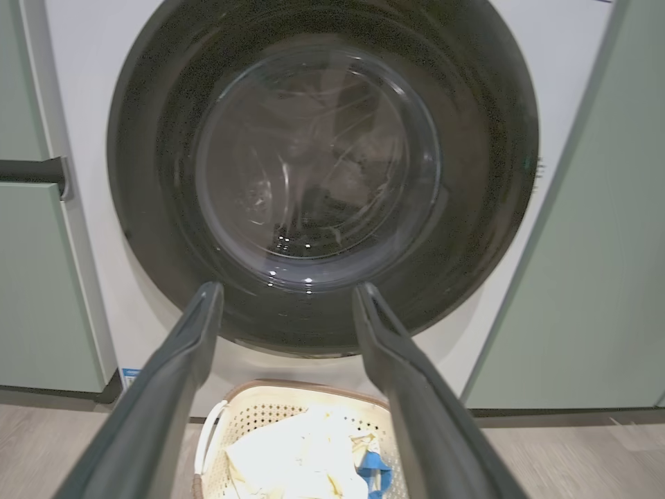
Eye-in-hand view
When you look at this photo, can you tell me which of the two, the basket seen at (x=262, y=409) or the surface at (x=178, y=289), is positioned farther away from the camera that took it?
The basket seen at (x=262, y=409)
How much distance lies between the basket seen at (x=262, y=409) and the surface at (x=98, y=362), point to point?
Approximately 11.4 inches
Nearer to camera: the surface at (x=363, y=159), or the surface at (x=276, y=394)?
The surface at (x=363, y=159)
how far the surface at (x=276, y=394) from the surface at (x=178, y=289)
Approximately 9.8 inches
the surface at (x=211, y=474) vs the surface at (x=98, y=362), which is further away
The surface at (x=98, y=362)
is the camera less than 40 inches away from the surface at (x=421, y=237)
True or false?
True
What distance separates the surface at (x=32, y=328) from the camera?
Approximately 18.7 inches
